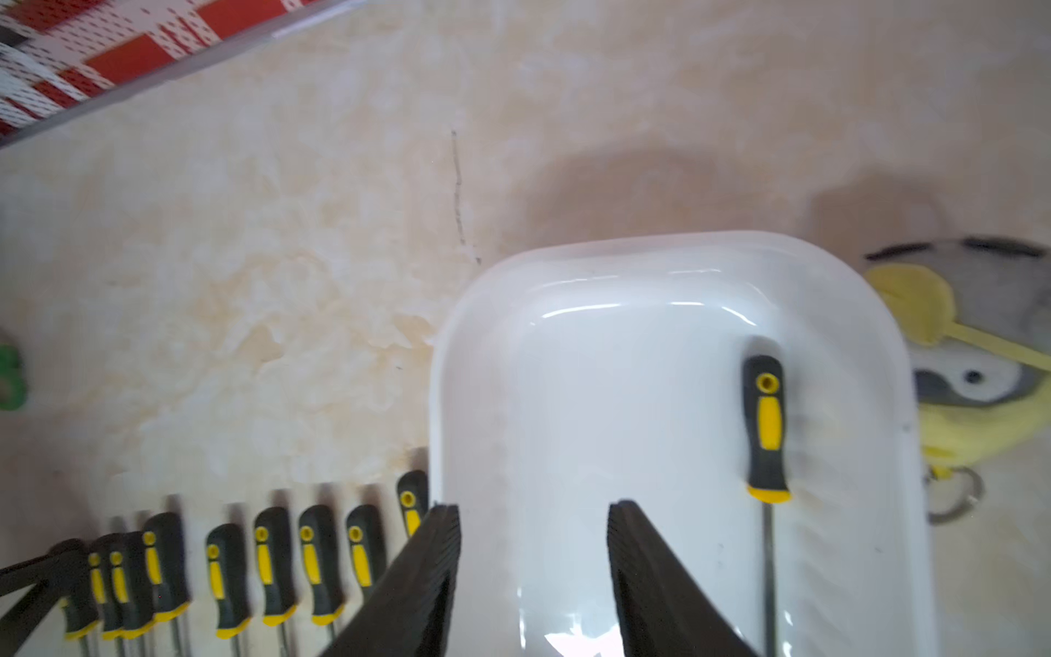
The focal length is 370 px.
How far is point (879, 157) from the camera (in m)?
0.176
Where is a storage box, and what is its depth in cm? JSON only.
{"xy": [625, 399], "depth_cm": 19.0}
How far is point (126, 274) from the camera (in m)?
0.278
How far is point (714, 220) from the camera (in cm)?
18.9
